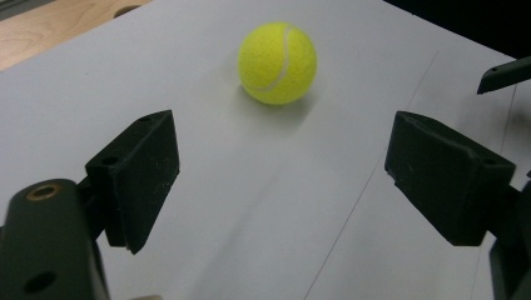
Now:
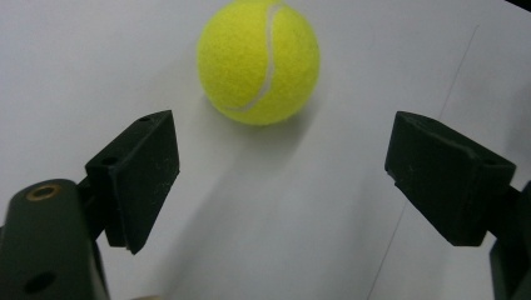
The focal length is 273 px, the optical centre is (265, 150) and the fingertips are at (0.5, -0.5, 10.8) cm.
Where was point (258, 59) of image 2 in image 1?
[278, 55]
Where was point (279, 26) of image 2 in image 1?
[291, 38]
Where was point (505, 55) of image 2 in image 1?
[458, 72]
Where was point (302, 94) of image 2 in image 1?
[305, 80]
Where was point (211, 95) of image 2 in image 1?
[246, 80]
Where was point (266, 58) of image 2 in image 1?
[283, 55]
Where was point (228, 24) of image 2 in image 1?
[260, 36]
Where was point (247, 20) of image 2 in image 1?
[272, 34]
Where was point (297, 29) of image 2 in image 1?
[302, 40]
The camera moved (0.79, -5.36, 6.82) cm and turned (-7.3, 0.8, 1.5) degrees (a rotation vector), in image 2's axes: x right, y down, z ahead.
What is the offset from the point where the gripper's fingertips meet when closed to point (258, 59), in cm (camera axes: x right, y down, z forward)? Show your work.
In image 1: (278, 55)
Lens distortion: small
Corrected for the turn = (278, 55) rotated by (7.3, -0.8, -1.5) degrees = (272, 14)
Parallax in y = 14 − 59 = -45 px
Pixels from centre = 14 − 150 = -136 px
Depth = (focal length × move down − pixels from centre × move ahead) / parallax = (273 × (-5.36) − (-136) × 6.82) / (-45) = (-1463.28 − (-927.52)) / (-45) = -535.76 / (-45) = 11.9 cm
Right of the camera = (x − centre x) × depth / focal length = (258 − 265) × 11.9 / 273 = -0.3 cm
Down from the camera = (y − centre y) × depth / focal length = (59 − 150) × 11.9 / 273 = -4.0 cm
Offset = (right, down, depth) − fingertips = (-0.3, -4.0, 11.9) − (0.5, -0.5, 10.8) = (-0.8, -3.5, 1.1) cm
If I closed now, would that point be between the fingertips? no
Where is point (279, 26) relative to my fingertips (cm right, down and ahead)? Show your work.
In image 1: (291, 38)
Lens distortion: small
Corrected for the turn = (291, 38) rotated by (7.3, -0.8, -1.5) degrees = (285, -6)
Parallax in y = -6 − 26 = -32 px
Pixels from centre = -6 − 150 = -156 px
Depth = (focal length × move down − pixels from centre × move ahead) / parallax = (273 × (-5.36) − (-156) × 6.82) / (-32) = (-1463.28 − (-1063.92)) / (-32) = -399.36 / (-32) = 12.5 cm
Right of the camera = (x − centre x) × depth / focal length = (279 − 265) × 12.5 / 273 = 0.6 cm
Down from the camera = (y − centre y) × depth / focal length = (26 − 150) × 12.5 / 273 = -5.7 cm
Offset = (right, down, depth) − fingertips = (0.6, -5.7, 12.5) − (0.5, -0.5, 10.8) = (0.1, -5.2, 1.7) cm
If I closed now, would that point be between the fingertips? no
